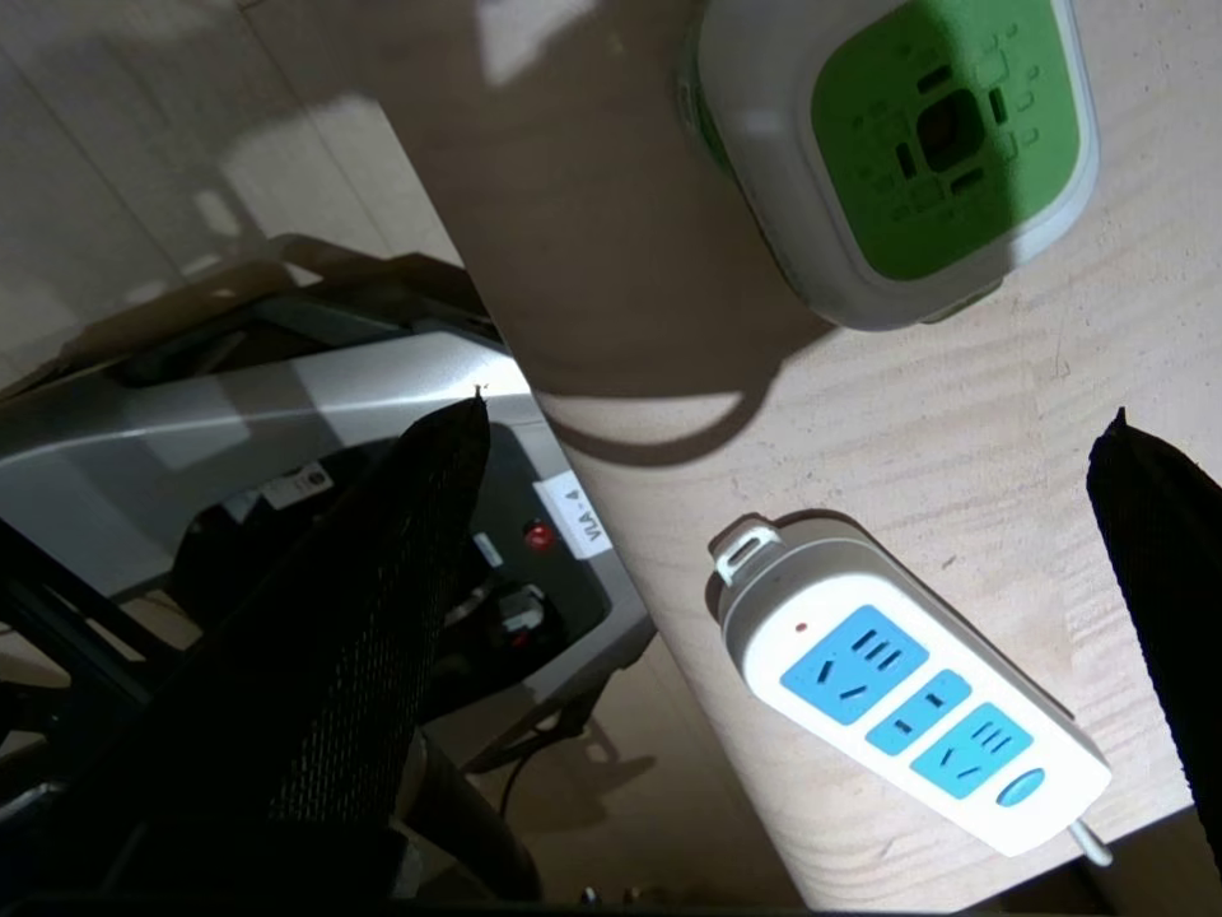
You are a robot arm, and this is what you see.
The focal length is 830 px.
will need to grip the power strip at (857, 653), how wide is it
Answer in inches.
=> 2.1 inches.
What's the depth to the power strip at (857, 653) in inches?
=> 9.1 inches.
